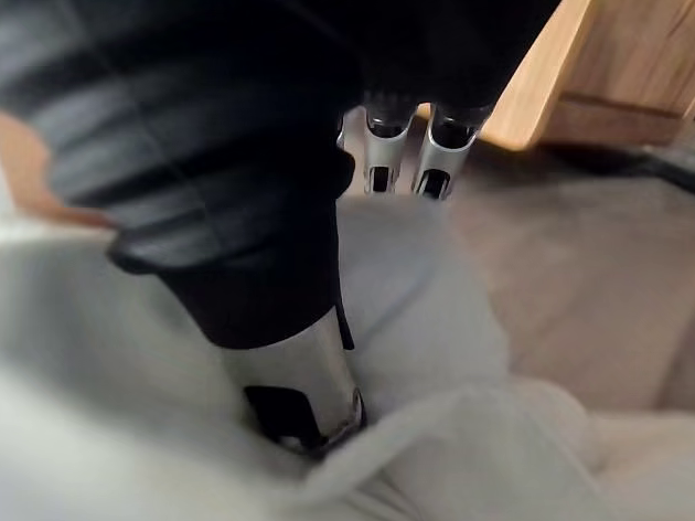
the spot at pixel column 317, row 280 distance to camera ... 6.0cm
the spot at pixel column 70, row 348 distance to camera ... 7.3cm
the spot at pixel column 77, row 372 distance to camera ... 7.2cm
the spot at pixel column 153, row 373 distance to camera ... 7.5cm
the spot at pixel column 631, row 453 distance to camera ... 9.6cm
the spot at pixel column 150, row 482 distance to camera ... 6.5cm
